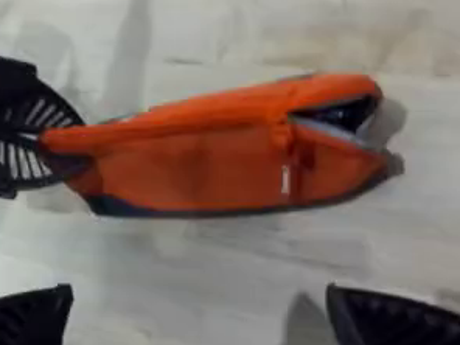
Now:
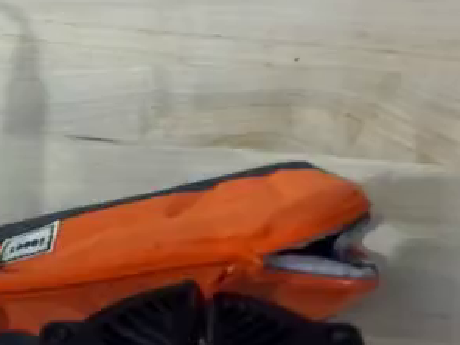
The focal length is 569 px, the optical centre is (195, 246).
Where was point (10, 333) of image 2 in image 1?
[102, 197]
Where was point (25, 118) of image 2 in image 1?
[134, 47]
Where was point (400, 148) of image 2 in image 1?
[420, 66]
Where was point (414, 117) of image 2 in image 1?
[433, 41]
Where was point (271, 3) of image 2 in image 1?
out of view
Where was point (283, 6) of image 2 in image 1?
out of view
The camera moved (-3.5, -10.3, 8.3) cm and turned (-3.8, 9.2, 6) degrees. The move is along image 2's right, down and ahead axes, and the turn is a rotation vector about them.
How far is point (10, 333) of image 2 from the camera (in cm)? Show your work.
Same point in image 1: (102, 197)
Lens distortion: small
With the camera's turn undone = (102, 197) rotated by (3.8, -9.2, -6) degrees = (-3, 171)
Parallax in y = 171 - 333 = -162 px
Pixels from centre = 171 - 246 = -75 px
Depth = (focal length * move down - pixels from centre * move ahead) / parallax = (569 * (-10.3) - (-75) * 8.3) / (-162) = (-5860.7 - (-622.5)) / (-162) = -5238.2 / (-162) = 32.3 cm
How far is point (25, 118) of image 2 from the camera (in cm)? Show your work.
Same point in image 1: (134, 47)
Lens distortion: small
With the camera's turn undone = (134, 47) rotated by (3.8, -9.2, -6) degrees = (12, 9)
Parallax in y = 9 - 118 = -109 px
Pixels from centre = 9 - 246 = -237 px
Depth = (focal length * move down - pixels from centre * move ahead) / parallax = (569 * (-10.3) - (-237) * 8.3) / (-109) = (-5860.7 - (-1967.1)) / (-109) = -3893.6 / (-109) = 35.7 cm
